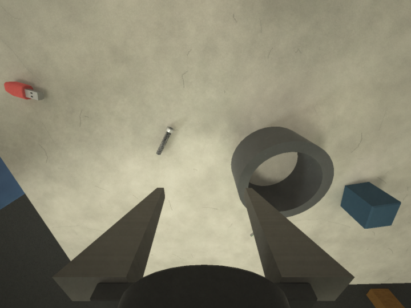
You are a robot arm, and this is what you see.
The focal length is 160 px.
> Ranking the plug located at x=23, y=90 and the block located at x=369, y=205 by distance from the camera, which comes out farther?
The block.
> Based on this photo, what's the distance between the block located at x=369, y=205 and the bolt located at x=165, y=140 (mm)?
258 mm.
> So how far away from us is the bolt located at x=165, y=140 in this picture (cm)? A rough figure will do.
19 cm.
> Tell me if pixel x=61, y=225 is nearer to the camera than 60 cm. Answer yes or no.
Yes.
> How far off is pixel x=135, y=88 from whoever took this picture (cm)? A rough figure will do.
17 cm.
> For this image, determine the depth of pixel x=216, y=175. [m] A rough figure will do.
0.22 m.
